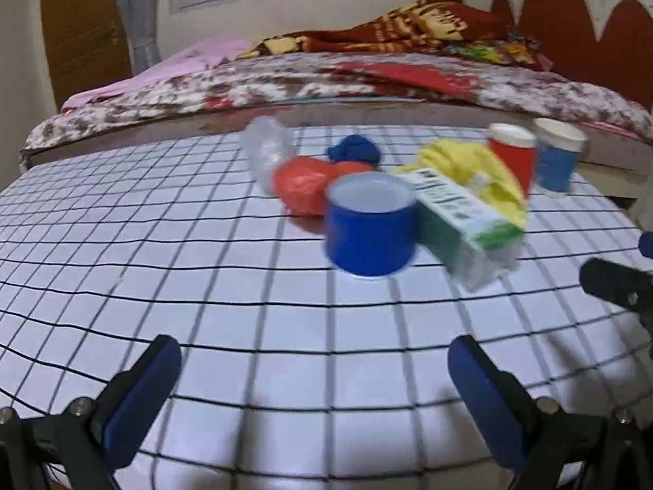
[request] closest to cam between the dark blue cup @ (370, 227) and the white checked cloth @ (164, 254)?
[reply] The nearer one is the dark blue cup.
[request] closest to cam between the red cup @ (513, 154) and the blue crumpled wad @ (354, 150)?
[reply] The nearer one is the red cup.
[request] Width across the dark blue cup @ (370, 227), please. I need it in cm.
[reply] I'd put it at 6.9 cm.
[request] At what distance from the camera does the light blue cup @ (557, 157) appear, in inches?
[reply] That's 10.8 in.
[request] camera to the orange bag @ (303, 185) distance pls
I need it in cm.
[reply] About 25.6 cm.
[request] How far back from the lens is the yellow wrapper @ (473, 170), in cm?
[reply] That's 27.8 cm.
